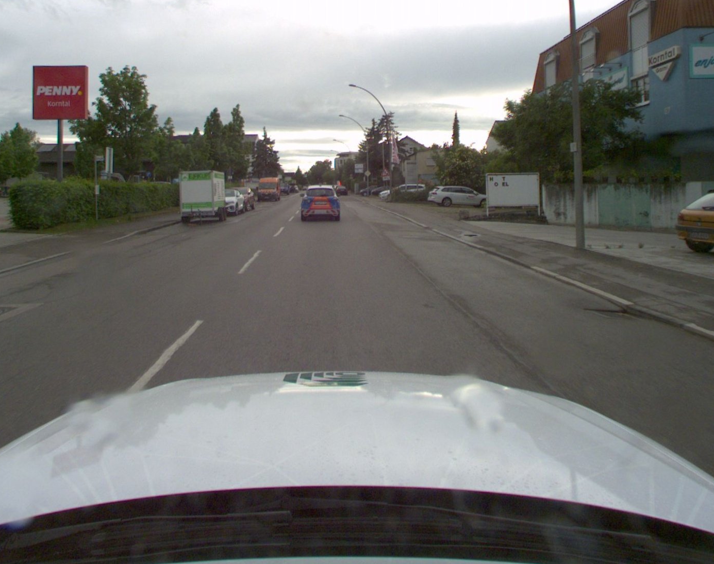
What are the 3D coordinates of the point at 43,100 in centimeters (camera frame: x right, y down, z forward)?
(-1185, -660, 1698)

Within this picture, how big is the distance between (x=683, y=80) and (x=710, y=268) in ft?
57.7

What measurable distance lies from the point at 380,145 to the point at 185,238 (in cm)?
6275

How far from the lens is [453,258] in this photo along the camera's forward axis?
35.7 feet

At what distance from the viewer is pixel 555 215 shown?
73.5ft

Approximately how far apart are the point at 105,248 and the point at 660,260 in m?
12.9

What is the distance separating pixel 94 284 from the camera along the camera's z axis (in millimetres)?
8170

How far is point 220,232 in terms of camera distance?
1701cm

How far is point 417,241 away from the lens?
14.3 metres

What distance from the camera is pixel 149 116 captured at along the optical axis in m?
23.6

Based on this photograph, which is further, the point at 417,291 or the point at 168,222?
the point at 168,222

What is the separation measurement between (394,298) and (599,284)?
340 cm

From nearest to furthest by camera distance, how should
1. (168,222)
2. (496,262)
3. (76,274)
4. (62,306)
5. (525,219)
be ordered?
(62,306) → (76,274) → (496,262) → (168,222) → (525,219)

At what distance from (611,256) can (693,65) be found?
16.9 metres

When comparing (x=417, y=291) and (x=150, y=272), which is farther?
(x=150, y=272)

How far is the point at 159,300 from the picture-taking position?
6832 mm

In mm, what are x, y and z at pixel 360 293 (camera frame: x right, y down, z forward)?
(8, 131, 7178)

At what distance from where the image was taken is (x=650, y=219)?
74.5ft

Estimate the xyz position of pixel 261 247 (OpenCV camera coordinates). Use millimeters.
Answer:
(-2476, -881, 12543)

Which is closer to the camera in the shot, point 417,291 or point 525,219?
point 417,291

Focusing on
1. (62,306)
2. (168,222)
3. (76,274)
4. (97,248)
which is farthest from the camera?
(168,222)

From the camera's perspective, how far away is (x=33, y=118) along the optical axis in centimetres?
1704

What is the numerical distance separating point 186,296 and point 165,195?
80.9ft
